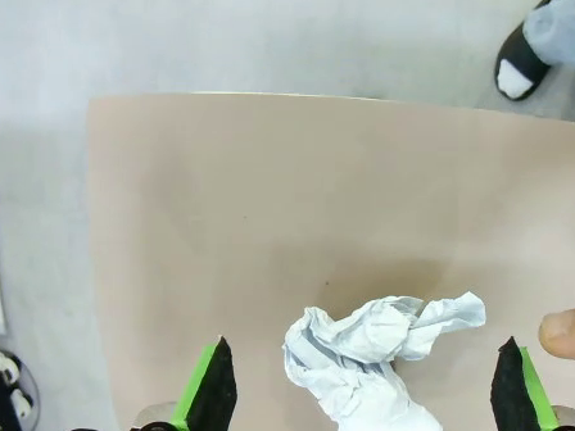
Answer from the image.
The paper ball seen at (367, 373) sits 6 inches from the camera.
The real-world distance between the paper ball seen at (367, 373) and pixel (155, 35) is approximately 42 inches.
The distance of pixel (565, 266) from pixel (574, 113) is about 37 inches.
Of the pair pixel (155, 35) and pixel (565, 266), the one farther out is pixel (155, 35).
